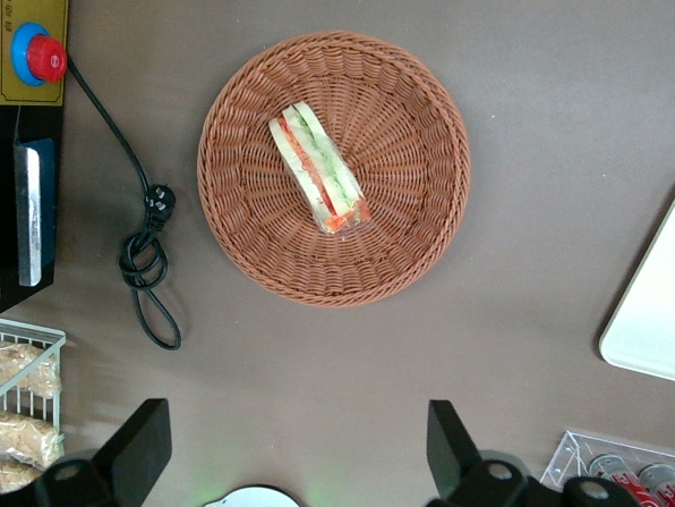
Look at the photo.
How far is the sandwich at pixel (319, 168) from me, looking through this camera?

42.6 cm

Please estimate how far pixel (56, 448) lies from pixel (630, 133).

87.3 cm

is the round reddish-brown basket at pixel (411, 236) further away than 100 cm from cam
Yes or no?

No

